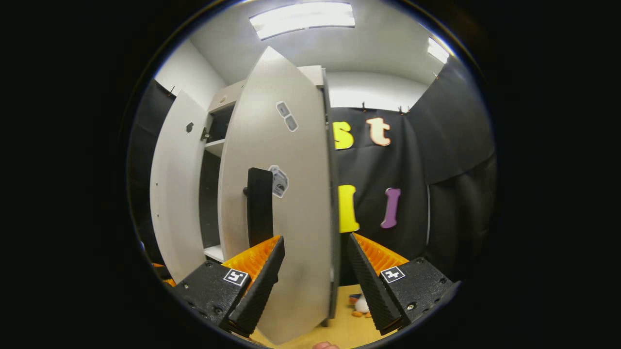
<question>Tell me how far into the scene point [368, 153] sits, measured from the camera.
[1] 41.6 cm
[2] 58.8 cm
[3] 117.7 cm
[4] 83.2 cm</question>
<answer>4</answer>
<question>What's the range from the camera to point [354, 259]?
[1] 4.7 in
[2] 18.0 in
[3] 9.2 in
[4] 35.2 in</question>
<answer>1</answer>
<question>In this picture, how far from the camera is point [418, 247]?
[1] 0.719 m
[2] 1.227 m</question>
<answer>1</answer>
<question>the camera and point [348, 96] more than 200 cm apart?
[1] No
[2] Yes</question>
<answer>1</answer>
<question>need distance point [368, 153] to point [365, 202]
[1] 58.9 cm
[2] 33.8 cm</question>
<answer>2</answer>
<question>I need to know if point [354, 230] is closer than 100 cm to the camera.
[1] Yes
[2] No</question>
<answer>1</answer>
